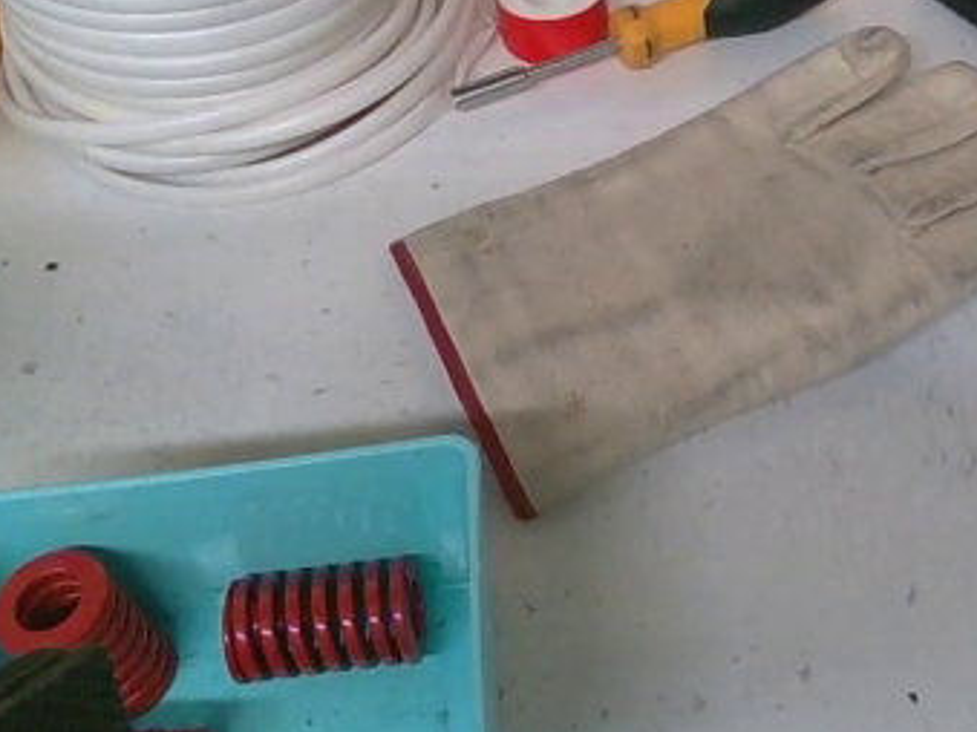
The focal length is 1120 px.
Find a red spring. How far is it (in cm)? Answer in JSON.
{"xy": [324, 615], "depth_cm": 30.4}
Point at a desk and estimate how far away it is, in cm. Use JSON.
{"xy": [923, 572], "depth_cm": 33.7}
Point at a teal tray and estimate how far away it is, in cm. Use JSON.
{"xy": [206, 491], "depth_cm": 29.1}
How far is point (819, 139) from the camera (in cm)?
42.8
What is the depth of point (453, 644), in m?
0.326
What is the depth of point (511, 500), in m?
0.349
